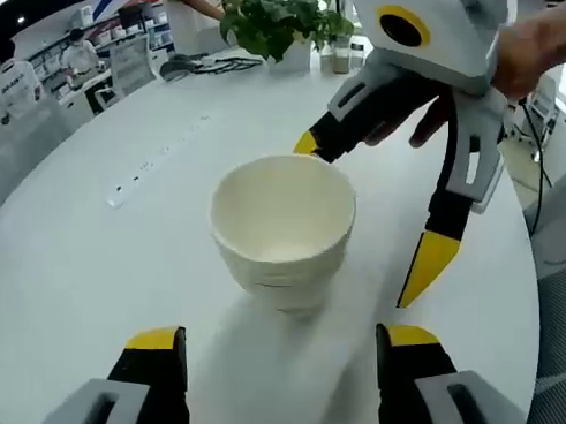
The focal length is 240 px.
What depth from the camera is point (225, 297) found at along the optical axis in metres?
0.207

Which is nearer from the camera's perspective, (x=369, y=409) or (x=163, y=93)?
(x=369, y=409)

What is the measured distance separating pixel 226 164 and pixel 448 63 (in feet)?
1.005

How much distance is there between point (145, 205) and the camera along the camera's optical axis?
0.974 ft

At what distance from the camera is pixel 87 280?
8.56 inches

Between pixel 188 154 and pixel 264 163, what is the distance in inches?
10.81

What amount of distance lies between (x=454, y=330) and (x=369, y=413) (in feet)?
0.350

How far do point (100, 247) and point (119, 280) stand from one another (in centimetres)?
7.2

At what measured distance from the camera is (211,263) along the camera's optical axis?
9.15 inches

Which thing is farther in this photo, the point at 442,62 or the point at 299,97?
the point at 299,97

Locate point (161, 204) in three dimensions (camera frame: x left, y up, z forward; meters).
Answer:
(0.160, 0.010, 0.296)

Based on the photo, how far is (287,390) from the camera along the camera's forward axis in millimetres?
149

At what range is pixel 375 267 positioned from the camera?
0.217 meters

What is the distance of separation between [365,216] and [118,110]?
2.730 ft

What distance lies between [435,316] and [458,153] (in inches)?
5.92

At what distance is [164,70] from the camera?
0.735 m

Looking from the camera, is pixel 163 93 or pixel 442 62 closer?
pixel 442 62

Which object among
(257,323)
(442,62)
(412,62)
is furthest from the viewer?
(257,323)

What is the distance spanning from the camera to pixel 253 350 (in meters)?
0.173

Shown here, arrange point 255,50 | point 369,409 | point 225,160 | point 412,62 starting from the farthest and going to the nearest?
point 255,50
point 225,160
point 369,409
point 412,62

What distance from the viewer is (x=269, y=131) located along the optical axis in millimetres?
399

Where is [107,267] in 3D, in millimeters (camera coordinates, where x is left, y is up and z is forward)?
(208, -66, 230)

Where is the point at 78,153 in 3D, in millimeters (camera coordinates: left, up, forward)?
(532, 155, 459)
